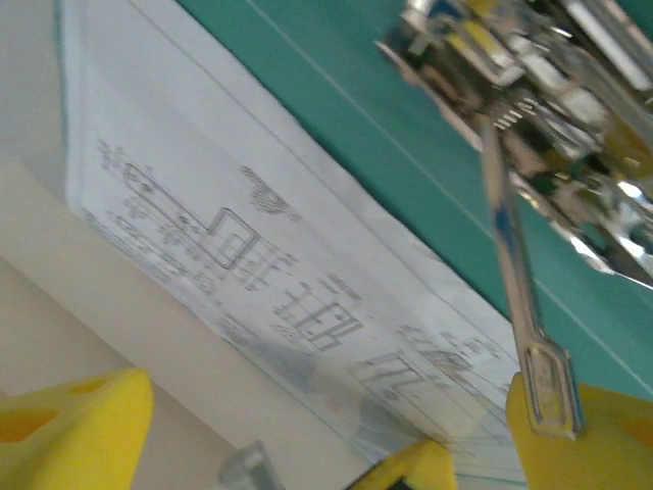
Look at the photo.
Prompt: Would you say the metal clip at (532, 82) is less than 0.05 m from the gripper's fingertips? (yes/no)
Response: No

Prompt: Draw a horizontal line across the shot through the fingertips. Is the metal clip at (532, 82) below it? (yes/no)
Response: No

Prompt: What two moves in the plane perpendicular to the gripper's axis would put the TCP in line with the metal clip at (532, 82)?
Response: Right: 0.042 m, then up: 0.065 m

